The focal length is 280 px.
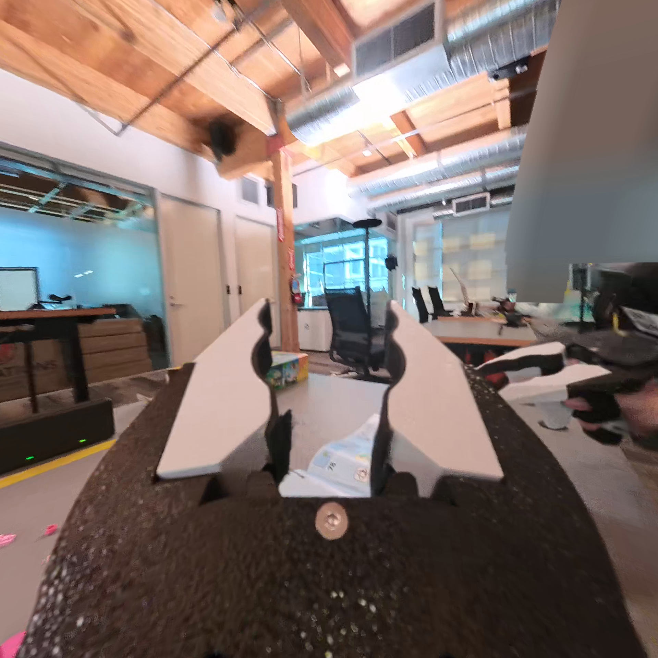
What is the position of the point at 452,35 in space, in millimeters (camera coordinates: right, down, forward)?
(869, -2067, 1946)

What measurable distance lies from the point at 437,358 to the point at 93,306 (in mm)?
4159

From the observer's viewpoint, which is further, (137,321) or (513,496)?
(137,321)

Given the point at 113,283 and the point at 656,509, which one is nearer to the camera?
the point at 656,509

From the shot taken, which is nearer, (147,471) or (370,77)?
(147,471)

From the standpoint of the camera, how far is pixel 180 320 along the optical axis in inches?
157.49

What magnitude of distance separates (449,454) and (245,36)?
397.2 centimetres

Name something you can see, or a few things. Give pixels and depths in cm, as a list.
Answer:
- grey table [327, 402]: 53.8 cm
- pale blue instruction booklet [341, 460]: 31.4 cm

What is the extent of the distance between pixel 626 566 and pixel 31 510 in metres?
0.51

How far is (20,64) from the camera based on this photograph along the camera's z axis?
2.55 m

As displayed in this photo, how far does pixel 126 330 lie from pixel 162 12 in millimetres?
3159

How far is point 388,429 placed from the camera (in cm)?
7.1

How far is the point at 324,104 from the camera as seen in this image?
99.79 inches

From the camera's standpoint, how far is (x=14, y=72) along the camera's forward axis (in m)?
2.55

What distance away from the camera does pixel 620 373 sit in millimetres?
244

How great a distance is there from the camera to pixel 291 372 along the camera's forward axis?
0.66 metres

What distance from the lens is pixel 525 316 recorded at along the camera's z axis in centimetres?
245.0

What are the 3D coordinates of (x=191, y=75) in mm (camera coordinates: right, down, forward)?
(-1327, -2443, 2662)
